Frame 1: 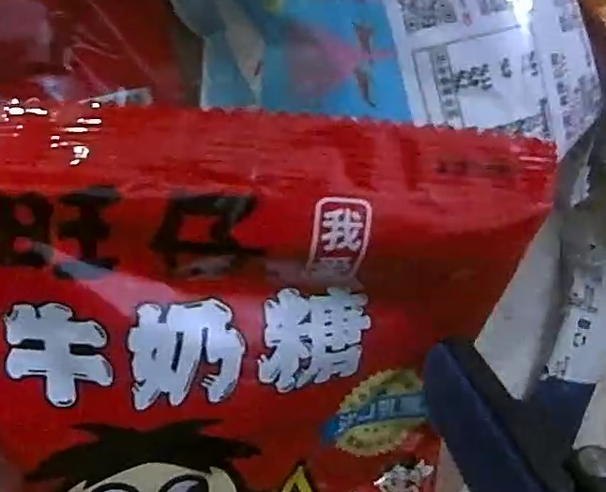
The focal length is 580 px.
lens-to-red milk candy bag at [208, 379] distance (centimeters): 9.2
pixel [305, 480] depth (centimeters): 11.0
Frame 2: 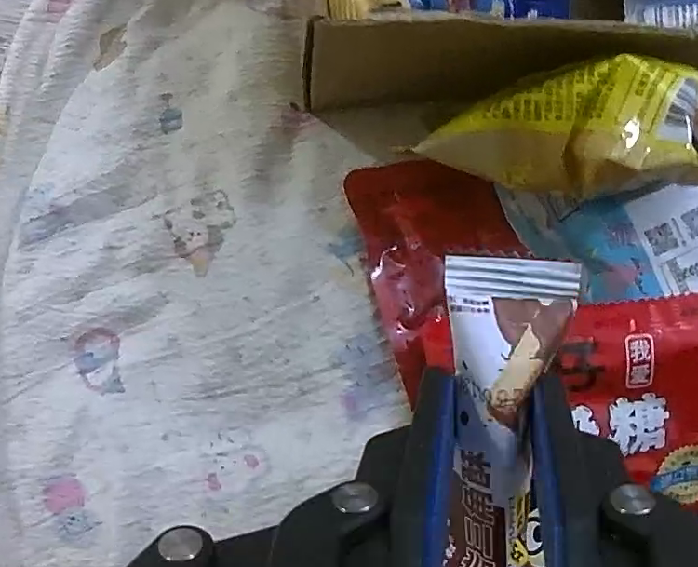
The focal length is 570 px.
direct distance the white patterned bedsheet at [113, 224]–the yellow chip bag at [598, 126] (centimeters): 17.7
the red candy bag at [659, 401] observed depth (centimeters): 16.2
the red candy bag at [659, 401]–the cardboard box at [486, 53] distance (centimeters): 12.6
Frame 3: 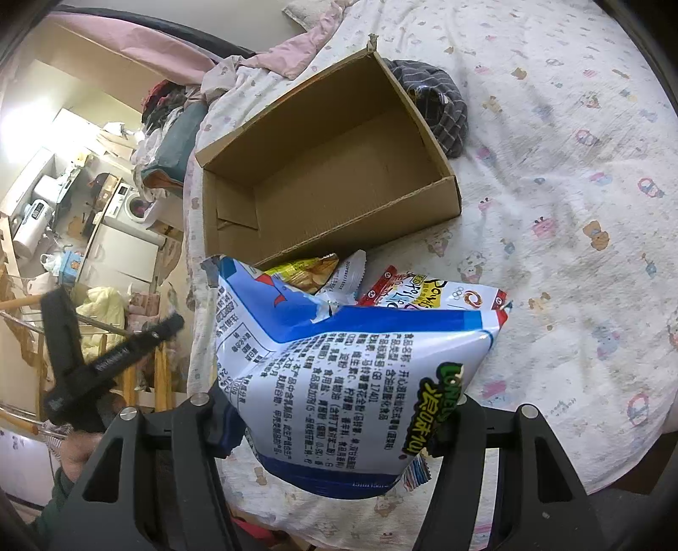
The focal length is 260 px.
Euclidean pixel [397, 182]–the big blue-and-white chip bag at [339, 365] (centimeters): 26.4
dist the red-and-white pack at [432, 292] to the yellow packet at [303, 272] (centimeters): 11.2
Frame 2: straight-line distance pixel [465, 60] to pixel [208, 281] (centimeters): 11.9
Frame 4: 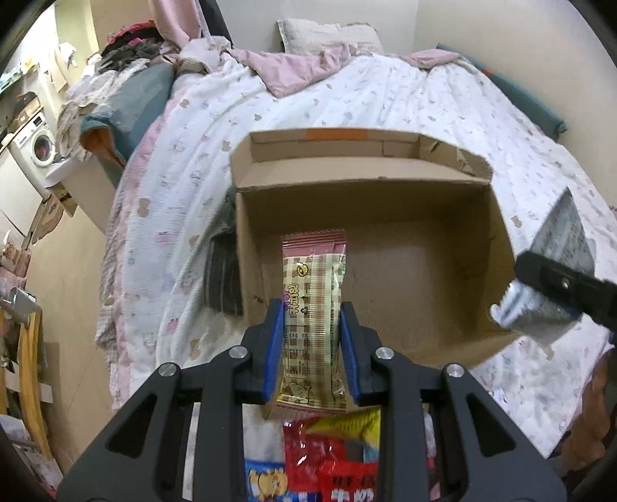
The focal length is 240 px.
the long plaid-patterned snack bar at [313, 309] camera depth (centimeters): 11.4
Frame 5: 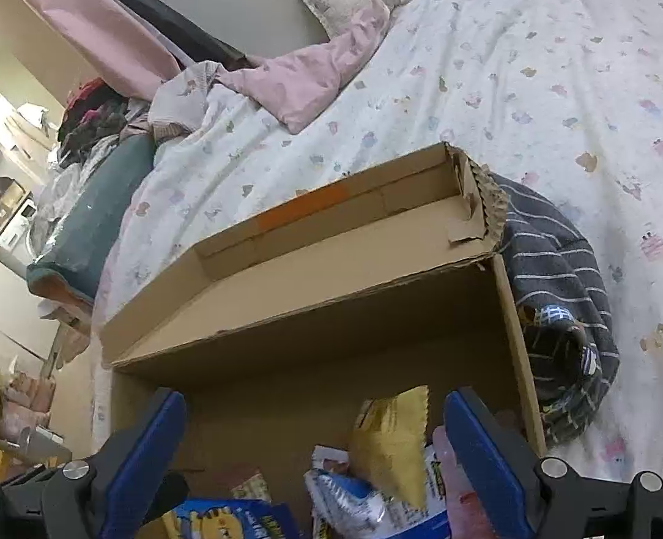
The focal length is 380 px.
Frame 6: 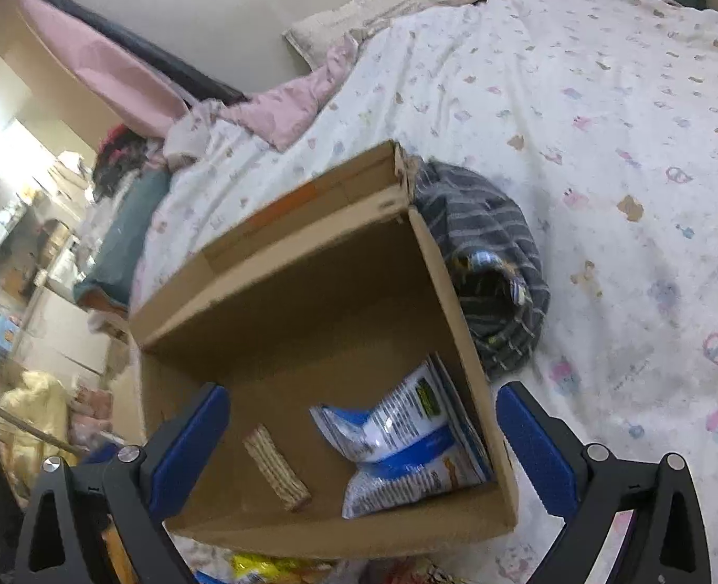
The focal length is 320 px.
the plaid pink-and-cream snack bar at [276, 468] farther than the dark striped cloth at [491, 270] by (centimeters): 5.4
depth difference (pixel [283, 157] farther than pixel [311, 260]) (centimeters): 40.9
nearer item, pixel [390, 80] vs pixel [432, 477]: pixel [432, 477]
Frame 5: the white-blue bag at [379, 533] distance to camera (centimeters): 16.9
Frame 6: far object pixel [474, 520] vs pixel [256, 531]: pixel [256, 531]
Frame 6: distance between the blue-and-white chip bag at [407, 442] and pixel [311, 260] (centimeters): 13.1
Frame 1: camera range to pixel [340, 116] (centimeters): 8.8
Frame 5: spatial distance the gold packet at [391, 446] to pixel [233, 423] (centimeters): 18.1
